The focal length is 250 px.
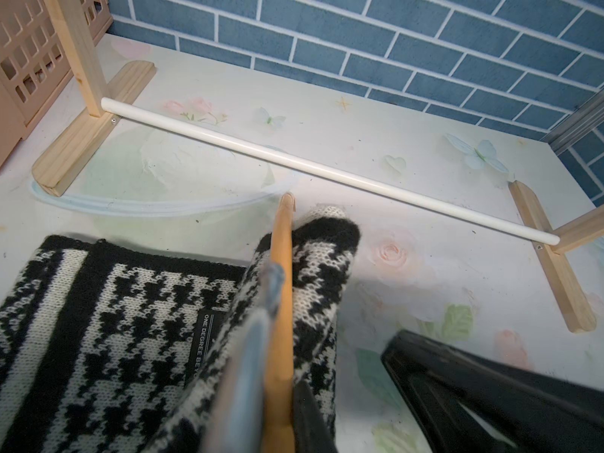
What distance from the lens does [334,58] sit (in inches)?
17.90

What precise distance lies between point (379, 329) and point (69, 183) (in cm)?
32.1

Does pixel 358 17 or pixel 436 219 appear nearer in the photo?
pixel 436 219

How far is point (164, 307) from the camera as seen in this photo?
18.2 centimetres

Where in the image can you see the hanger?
(282, 244)

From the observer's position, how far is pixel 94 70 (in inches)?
9.70

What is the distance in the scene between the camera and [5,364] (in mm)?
135

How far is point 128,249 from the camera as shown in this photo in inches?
8.16

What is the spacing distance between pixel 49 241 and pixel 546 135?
863mm

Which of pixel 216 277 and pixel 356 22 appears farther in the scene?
pixel 356 22

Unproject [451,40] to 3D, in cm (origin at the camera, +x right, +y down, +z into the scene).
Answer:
(24.4, -28.7, 46.6)

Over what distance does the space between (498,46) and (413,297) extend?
1.524 ft

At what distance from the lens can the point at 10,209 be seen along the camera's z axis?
194mm

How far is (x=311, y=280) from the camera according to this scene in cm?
11.1

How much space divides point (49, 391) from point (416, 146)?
50.1cm

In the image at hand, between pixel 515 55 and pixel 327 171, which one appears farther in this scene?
pixel 515 55

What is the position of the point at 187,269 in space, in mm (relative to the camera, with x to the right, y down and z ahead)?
(-97, 35, 203)

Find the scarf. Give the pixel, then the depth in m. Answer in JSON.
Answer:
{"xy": [143, 313], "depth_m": 0.175}

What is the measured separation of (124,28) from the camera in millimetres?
380
